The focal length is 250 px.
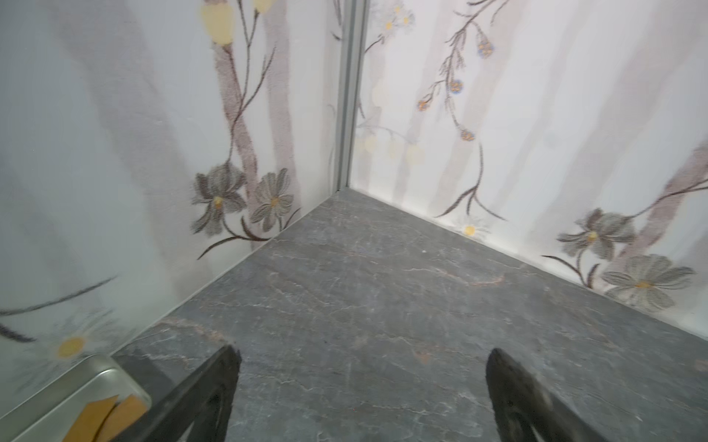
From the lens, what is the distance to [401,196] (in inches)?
21.90

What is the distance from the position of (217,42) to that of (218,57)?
1.4 centimetres

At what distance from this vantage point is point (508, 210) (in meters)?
0.47

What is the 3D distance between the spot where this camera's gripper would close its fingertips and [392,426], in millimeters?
198

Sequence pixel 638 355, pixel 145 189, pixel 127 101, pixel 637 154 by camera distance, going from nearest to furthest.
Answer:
1. pixel 127 101
2. pixel 145 189
3. pixel 638 355
4. pixel 637 154

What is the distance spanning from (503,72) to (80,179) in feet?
1.77

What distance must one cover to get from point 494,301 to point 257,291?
34.1 cm

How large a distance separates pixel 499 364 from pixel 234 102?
0.37 m

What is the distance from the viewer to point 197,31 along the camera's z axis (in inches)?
10.19

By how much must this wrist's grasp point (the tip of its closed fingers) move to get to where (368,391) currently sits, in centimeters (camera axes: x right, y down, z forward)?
(0.8, 11.8, 16.0)

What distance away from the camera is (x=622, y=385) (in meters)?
0.30

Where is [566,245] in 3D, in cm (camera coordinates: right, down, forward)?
(37.0, 4.6, 44.4)

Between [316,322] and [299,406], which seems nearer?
[299,406]

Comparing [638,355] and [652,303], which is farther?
[652,303]

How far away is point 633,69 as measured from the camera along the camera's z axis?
0.33 m

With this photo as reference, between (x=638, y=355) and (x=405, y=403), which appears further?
(x=638, y=355)

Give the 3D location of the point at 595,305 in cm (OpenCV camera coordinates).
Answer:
(37.3, 13.1, 39.2)

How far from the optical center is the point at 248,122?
1.145ft

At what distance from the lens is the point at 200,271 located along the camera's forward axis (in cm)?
34.9

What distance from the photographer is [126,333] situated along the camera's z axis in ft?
0.88

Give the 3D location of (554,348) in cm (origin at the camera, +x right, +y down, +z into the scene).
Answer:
(25.4, 16.1, 32.4)

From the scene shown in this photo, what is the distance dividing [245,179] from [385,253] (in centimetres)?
24.8

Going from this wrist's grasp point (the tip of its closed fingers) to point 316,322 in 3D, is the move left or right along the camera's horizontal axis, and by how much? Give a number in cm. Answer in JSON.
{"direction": "left", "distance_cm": 5.4}

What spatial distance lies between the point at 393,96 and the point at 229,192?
0.34 meters

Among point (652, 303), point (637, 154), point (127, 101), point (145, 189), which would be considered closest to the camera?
point (127, 101)

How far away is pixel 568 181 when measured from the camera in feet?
1.34

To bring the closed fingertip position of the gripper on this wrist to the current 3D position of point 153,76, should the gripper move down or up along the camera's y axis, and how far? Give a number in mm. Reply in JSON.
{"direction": "up", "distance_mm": 179}
